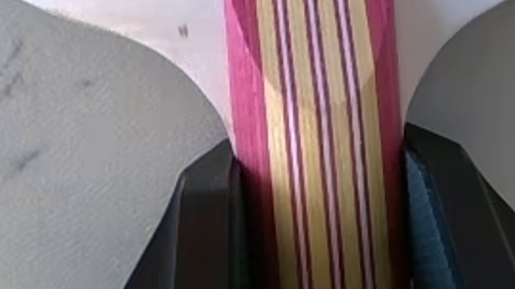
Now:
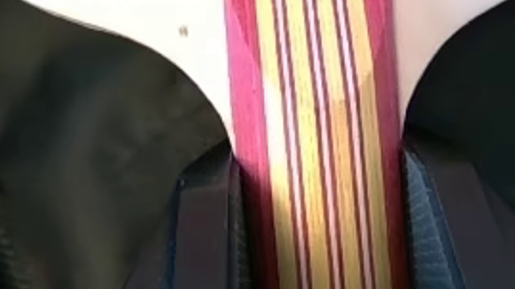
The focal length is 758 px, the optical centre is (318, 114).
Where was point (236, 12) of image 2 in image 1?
moved
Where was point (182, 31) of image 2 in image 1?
moved
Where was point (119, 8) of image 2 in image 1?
moved
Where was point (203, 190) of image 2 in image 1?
on the gripper
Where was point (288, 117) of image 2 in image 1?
moved
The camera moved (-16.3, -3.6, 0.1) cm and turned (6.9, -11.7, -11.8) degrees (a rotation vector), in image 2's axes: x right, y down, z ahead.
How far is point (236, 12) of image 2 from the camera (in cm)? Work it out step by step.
Match in image 1: it moved, so can't triangulate
Depth by eye ≈ 11.7 cm
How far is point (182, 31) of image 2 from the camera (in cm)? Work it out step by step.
Match in image 1: it moved, so can't triangulate
Depth by eye ≈ 11.9 cm
